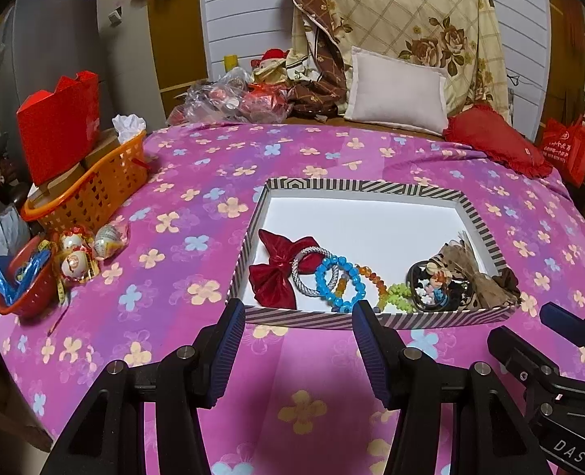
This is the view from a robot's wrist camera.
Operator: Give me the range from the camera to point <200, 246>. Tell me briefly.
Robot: Looks like 0.333 metres.
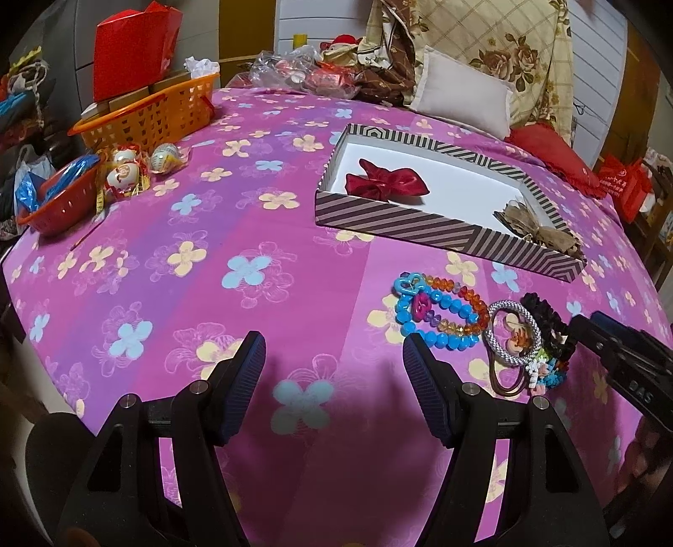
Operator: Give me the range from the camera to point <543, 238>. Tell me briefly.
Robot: Looks like 0.220 metres.
